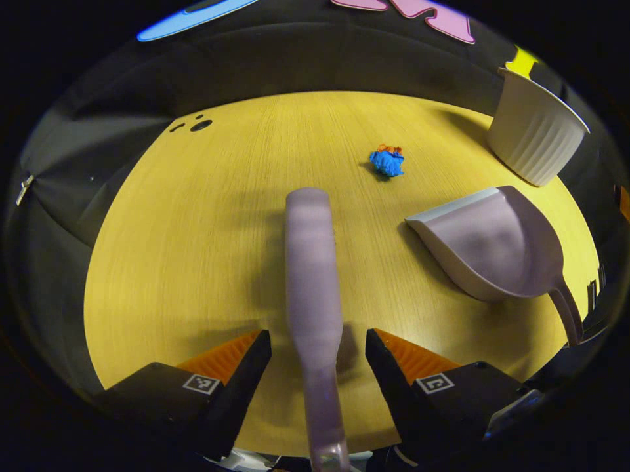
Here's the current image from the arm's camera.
- I want to know how far the surface at (323,314) is from the camera. [cm]
- 11.3 cm.
- Which of the two, the surface at (253,295) or the surface at (406,111), is further from the camera?
- The surface at (406,111).
- Which one is closer to the lens, the surface at (403,196) or the surface at (324,330), in this image?
- The surface at (324,330).
- From where this photo was taken, how far away is the surface at (350,219) (cm)?
- 20.4 cm.
- Checking: how far is the surface at (403,196) from the surface at (350,219) (cm)?
- 7.2 cm.
- What's the depth to the surface at (178,316) (cm)?
- 15.7 cm.
